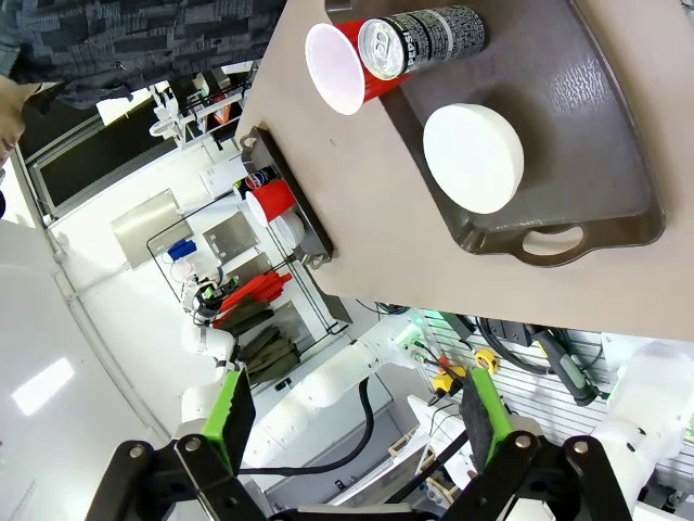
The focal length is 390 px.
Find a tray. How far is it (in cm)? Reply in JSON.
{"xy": [543, 73], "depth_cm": 28.5}
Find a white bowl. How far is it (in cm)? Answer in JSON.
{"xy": [473, 149], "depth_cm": 34.1}
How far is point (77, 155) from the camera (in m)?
3.15
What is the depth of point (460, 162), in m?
0.36
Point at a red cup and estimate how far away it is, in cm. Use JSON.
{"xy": [268, 201], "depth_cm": 95.4}
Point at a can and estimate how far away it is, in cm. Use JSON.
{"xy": [398, 43], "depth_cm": 25.9}
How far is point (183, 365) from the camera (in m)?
3.68
